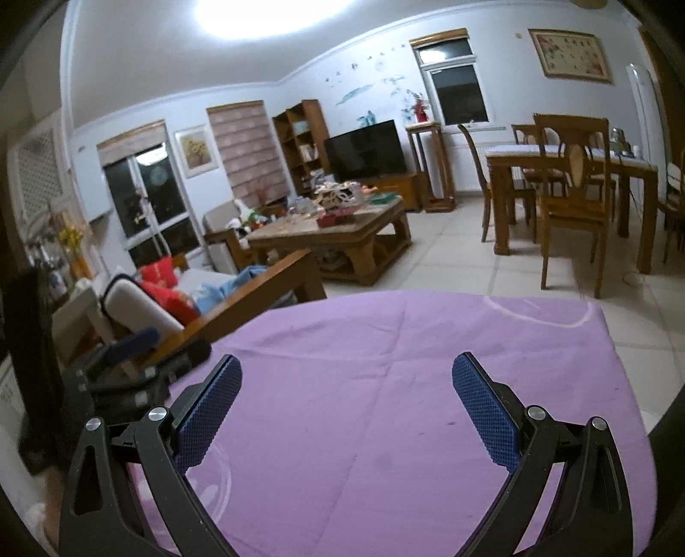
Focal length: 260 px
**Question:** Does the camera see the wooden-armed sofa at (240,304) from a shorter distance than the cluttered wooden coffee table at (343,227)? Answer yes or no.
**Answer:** Yes.

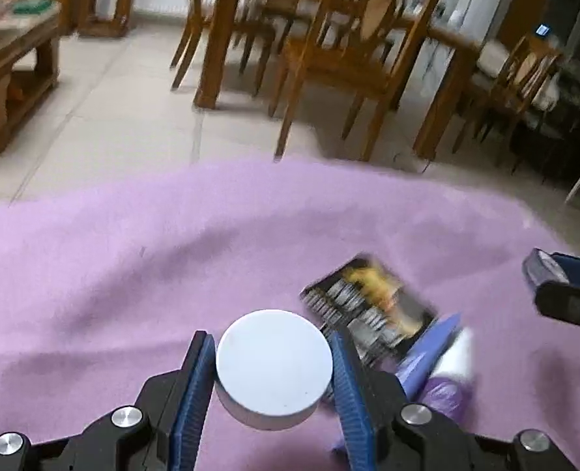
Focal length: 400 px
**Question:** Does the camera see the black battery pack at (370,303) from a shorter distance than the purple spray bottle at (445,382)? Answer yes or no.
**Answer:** No.

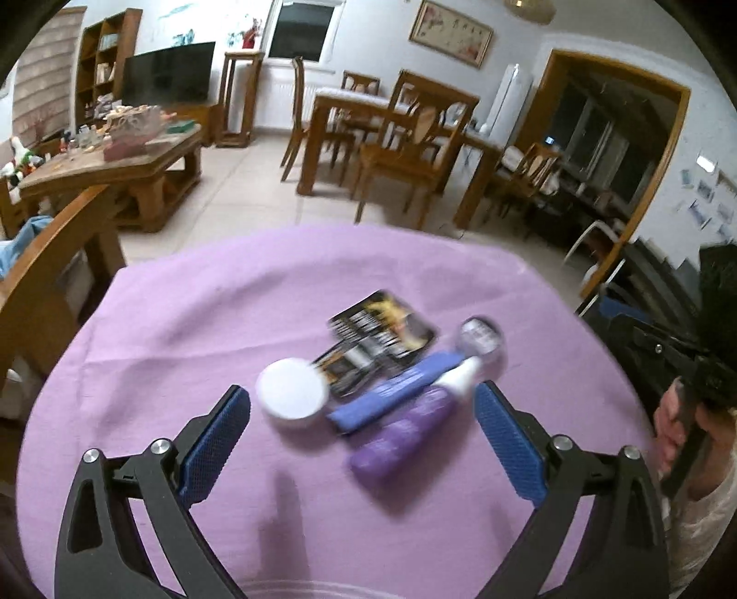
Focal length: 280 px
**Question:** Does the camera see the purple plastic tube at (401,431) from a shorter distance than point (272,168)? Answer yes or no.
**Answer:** Yes.

